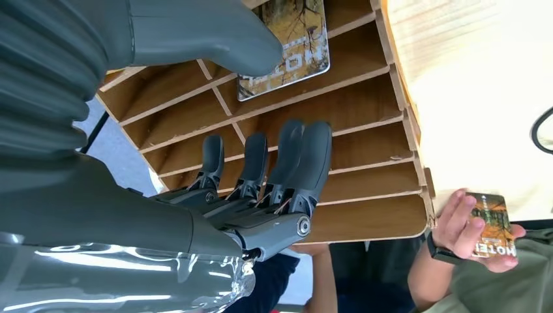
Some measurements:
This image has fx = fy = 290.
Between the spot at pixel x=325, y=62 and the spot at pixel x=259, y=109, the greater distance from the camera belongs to the spot at pixel x=259, y=109.
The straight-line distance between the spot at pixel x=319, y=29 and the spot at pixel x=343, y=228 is 14.9cm.
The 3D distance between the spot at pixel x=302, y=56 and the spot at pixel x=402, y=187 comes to 10.6cm.
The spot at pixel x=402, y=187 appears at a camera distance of 18.8cm.
